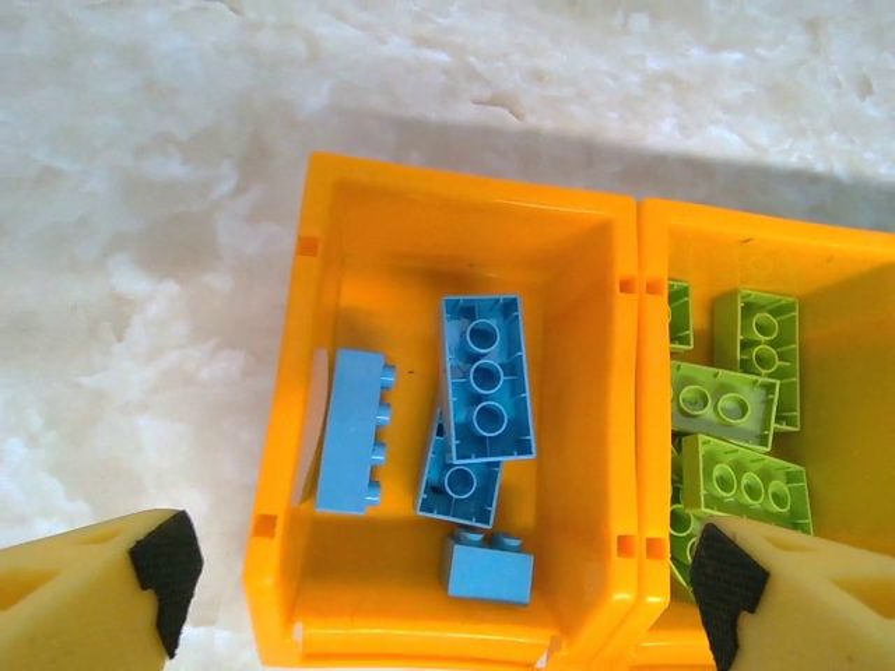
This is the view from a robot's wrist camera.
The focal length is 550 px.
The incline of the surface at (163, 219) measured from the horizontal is 0°.
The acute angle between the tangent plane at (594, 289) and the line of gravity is 0°.
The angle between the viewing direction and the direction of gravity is 15°.
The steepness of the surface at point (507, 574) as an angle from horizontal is 2°.
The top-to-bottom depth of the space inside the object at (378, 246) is 8 centimeters.
